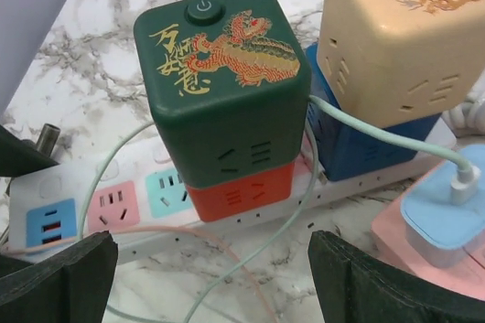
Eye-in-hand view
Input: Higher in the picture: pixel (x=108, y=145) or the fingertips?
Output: In the picture, pixel (x=108, y=145) appears higher than the fingertips.
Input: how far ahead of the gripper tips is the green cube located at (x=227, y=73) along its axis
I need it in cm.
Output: 2.5 cm along the approach axis.
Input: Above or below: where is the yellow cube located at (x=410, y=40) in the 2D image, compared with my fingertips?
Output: The yellow cube located at (x=410, y=40) appears above the fingertips in the 2D image.
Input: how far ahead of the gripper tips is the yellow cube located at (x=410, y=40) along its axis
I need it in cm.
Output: 3.6 cm along the approach axis.
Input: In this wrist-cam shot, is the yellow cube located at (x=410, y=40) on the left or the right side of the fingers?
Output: Right for the yellow cube located at (x=410, y=40).
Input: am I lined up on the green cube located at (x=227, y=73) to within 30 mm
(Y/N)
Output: N
